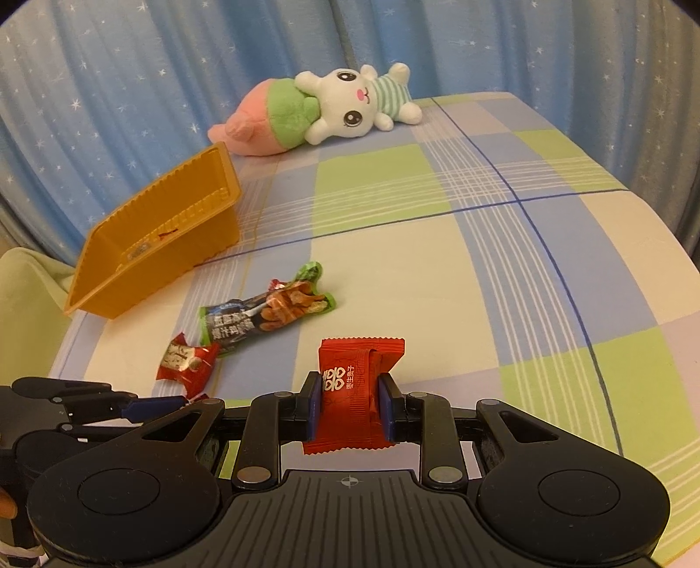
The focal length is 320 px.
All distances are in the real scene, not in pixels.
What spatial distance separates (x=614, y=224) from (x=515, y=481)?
0.33 m

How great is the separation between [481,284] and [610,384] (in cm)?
13.2

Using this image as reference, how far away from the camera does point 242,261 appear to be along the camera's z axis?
352mm

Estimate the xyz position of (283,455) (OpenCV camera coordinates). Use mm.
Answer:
(-40, 94, 181)

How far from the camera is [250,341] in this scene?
0.900 ft

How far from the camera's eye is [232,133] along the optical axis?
44.0 cm

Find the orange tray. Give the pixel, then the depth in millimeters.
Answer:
(210, 218), 305 millimeters

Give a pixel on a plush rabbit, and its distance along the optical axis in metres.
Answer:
[354, 104], 0.440 metres

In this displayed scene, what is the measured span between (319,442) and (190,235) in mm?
285

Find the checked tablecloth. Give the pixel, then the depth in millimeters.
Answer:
[437,271], 272 millimeters

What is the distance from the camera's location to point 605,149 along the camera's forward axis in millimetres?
591

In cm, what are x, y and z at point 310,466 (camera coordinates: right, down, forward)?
(-2.3, 9.7, 17.5)

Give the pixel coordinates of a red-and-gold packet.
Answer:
[186, 362]

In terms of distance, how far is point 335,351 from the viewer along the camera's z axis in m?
0.15

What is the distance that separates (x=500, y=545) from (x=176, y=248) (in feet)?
1.24

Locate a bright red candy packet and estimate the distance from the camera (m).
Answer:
(355, 393), 0.133 m

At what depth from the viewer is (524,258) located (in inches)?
10.02

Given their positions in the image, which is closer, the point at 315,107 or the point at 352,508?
the point at 352,508

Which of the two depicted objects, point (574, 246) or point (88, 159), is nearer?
point (574, 246)

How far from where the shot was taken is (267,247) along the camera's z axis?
0.35 meters

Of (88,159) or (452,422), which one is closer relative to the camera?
(452,422)

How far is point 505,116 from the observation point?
44.1 cm
